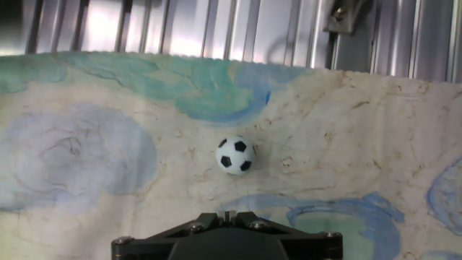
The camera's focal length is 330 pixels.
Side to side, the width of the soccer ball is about 3.2 cm.
